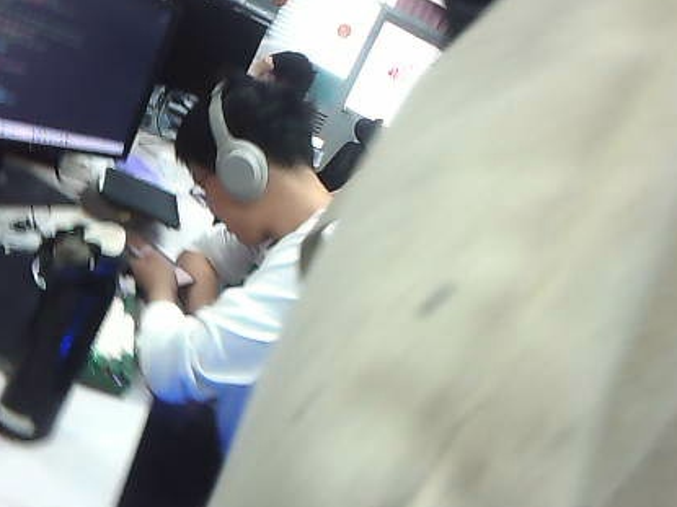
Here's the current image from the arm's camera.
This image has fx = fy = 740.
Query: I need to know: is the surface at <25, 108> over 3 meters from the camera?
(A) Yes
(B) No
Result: B
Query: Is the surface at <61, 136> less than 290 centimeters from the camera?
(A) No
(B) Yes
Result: B
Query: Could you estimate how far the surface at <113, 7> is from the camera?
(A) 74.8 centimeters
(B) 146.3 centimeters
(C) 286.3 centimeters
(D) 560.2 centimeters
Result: B
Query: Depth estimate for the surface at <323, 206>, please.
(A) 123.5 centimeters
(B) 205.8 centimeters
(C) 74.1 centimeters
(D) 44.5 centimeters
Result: A
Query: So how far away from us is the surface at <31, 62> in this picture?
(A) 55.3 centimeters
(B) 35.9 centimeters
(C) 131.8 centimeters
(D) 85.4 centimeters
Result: C
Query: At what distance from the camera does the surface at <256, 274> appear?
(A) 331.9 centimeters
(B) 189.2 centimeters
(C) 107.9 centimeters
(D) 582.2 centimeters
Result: C
